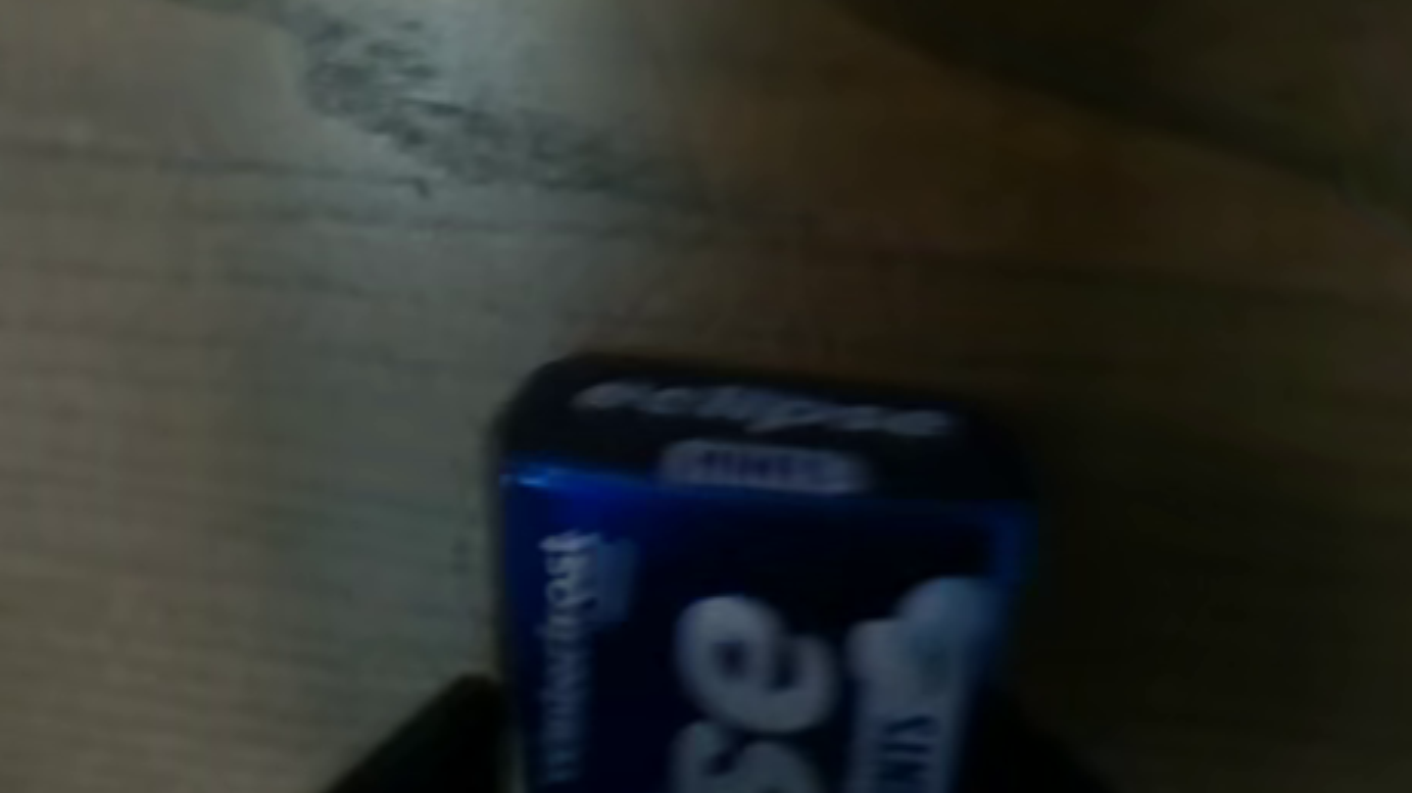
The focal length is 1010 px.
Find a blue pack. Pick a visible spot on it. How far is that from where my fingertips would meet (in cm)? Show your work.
Where the fingertips would meet: at (742, 682), depth ≈ 9.9 cm
Blue pack: at (767, 522), depth ≈ 6.7 cm
Ahead = object depth - fingertip depth = 6.7 - 9.9 = -3.2 cm
Right of the fingertips ≈ 0.2 cm
Down from the fingertips ≈ -2.1 cm
Straight-line distance = sqrt(ahead^2 + right^2 + down^2) = sqrt((-3.2)^2 + 0.2^2 + (-2.1)^2) = 3.8 cm
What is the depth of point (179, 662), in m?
0.104
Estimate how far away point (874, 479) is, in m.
0.069
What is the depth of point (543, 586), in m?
0.071
